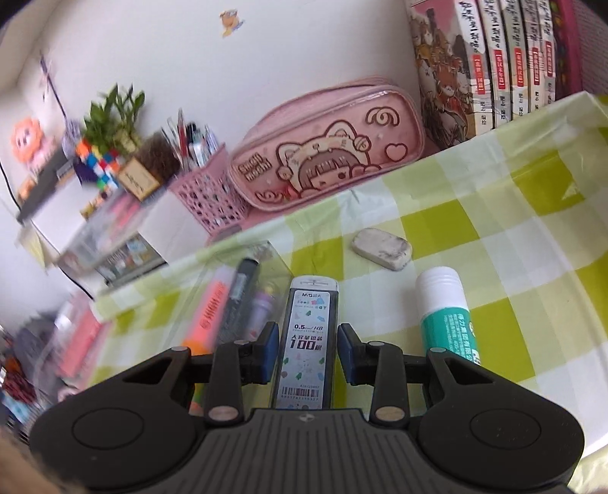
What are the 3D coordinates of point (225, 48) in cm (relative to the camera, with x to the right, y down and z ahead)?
(-10.0, -25.6, 29.0)

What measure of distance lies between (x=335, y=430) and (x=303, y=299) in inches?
4.16

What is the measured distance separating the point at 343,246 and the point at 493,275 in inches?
5.23

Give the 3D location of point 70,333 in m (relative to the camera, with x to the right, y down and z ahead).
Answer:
(-0.568, 0.197, 0.489)

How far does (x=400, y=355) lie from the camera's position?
85 millimetres

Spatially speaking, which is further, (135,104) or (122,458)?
(135,104)

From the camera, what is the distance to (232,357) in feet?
0.272

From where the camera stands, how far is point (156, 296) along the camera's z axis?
1.145 feet

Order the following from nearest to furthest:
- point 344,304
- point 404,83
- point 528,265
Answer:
point 528,265
point 344,304
point 404,83

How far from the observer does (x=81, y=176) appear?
13.17 inches

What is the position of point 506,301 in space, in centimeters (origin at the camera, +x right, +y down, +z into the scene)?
(12.5, 3.2, 14.0)

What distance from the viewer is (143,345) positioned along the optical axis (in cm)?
30.3

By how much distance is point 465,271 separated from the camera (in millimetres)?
172

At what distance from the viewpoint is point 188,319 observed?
11.47 inches

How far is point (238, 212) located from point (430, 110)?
0.283 m

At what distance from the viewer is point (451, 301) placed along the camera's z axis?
0.135 metres

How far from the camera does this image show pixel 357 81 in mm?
298

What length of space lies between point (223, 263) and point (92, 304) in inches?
10.13

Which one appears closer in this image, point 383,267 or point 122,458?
point 122,458

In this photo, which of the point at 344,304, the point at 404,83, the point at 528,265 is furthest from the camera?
the point at 404,83

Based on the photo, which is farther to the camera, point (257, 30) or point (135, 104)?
point (135, 104)

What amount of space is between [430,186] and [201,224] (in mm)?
318

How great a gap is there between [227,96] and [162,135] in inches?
4.64
